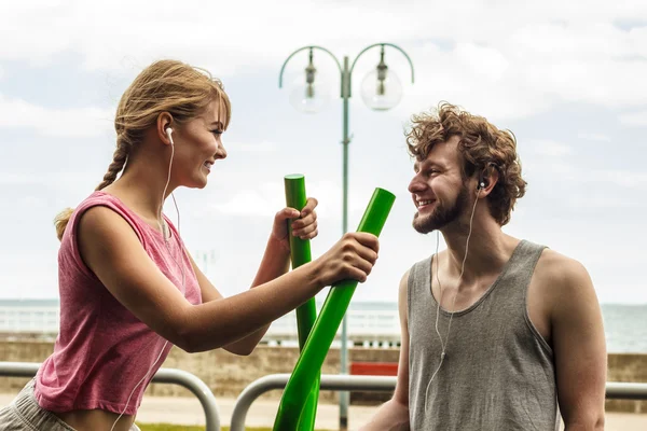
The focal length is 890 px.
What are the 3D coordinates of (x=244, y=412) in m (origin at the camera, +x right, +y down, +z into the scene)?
(-0.24, 0.59, 2.67)

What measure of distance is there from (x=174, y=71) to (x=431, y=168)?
846mm

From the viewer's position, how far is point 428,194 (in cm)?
235

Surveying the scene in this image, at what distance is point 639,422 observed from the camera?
13.2 metres

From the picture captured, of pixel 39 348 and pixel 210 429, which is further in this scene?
pixel 39 348

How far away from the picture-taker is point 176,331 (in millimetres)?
1514

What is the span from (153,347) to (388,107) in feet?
24.8

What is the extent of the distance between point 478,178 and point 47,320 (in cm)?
2164

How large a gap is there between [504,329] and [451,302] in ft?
0.63

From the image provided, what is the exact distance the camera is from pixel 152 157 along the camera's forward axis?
5.74 ft

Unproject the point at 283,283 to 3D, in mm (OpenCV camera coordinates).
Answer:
(-67, 114, 1473)

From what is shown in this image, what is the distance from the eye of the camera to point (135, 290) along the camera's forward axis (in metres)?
1.53

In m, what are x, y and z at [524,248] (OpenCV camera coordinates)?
(0.52, 0.08, 2.27)

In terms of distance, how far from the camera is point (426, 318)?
7.70 feet

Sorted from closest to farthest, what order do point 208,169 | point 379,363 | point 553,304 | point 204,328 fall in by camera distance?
point 204,328 → point 208,169 → point 553,304 → point 379,363

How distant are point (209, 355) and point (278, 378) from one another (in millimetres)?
13656

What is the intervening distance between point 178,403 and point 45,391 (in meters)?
13.6

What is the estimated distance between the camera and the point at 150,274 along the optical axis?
1535 millimetres

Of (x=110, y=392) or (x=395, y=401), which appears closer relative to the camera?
(x=110, y=392)

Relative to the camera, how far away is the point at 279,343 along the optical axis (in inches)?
830

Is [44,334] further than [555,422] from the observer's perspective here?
Yes

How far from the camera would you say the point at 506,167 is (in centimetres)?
247

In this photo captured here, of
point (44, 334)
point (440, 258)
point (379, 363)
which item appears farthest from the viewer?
point (44, 334)
